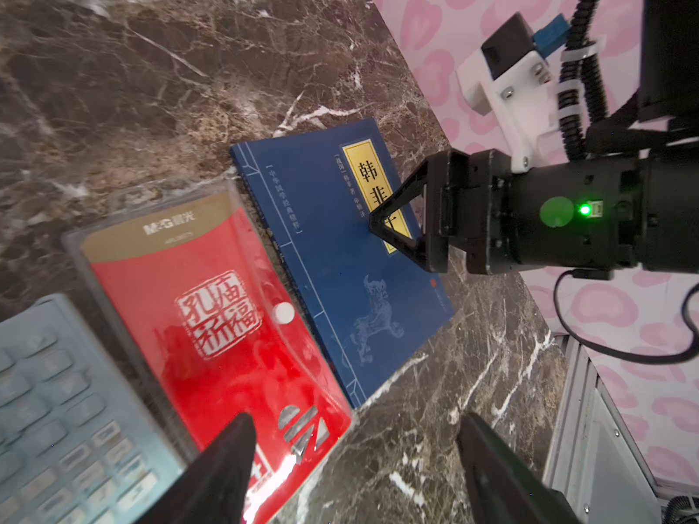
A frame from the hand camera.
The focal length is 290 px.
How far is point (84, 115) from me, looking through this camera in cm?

About 16.0 cm

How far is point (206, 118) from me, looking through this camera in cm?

About 19.8 cm

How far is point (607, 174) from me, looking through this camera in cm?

About 13.9 cm

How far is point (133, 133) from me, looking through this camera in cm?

About 17.1 cm

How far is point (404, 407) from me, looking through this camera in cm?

About 23.1 cm

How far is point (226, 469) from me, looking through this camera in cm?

About 7.6 cm

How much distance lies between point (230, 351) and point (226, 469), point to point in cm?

About 9.5 cm

